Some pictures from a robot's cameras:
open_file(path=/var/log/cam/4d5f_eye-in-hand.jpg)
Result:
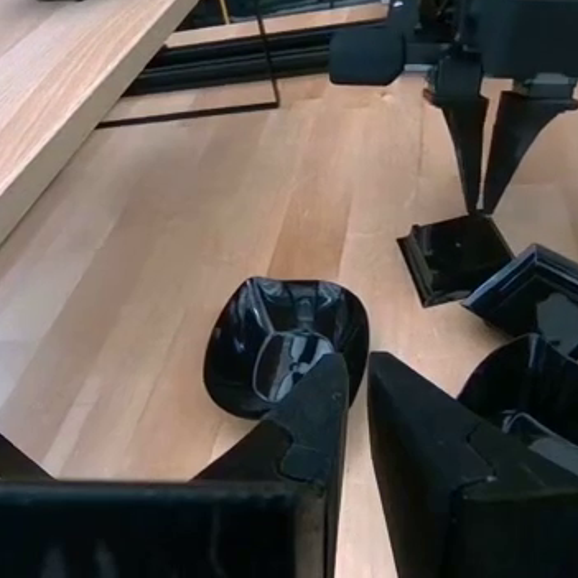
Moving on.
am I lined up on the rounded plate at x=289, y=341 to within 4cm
no
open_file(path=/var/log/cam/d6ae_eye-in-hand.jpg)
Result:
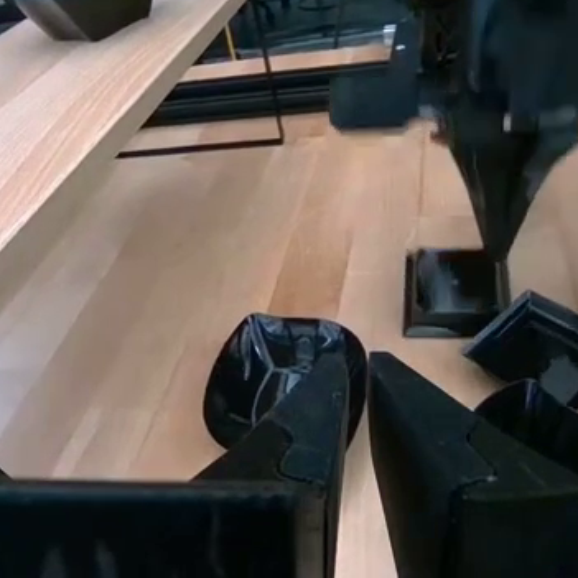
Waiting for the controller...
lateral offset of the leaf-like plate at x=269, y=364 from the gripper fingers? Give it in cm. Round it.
left 3cm
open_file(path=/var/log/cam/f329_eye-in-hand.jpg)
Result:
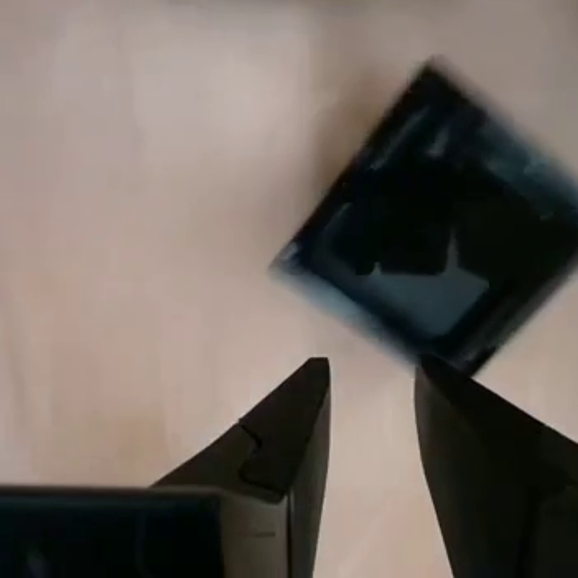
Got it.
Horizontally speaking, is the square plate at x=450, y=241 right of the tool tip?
yes
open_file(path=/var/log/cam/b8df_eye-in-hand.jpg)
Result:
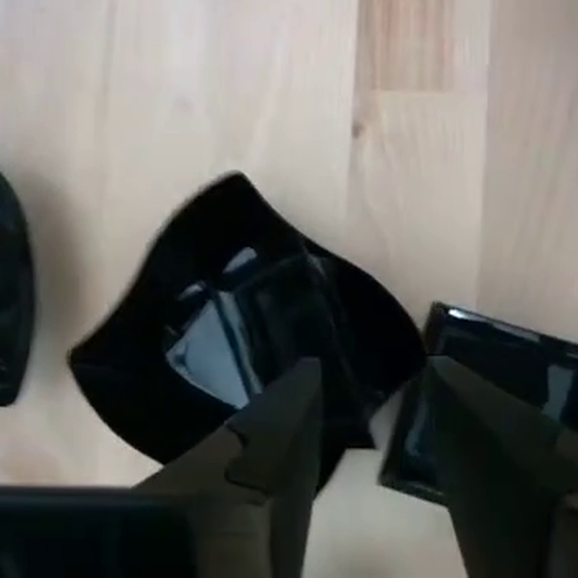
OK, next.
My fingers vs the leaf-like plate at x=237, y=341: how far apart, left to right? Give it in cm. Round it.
left 3cm
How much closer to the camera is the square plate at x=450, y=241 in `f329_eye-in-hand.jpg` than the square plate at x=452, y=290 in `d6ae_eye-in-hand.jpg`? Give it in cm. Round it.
18cm
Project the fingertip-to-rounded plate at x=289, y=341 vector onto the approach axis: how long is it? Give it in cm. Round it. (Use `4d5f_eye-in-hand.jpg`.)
15cm
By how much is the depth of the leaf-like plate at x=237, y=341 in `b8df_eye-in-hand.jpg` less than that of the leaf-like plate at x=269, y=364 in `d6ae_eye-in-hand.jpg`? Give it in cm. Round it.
11cm
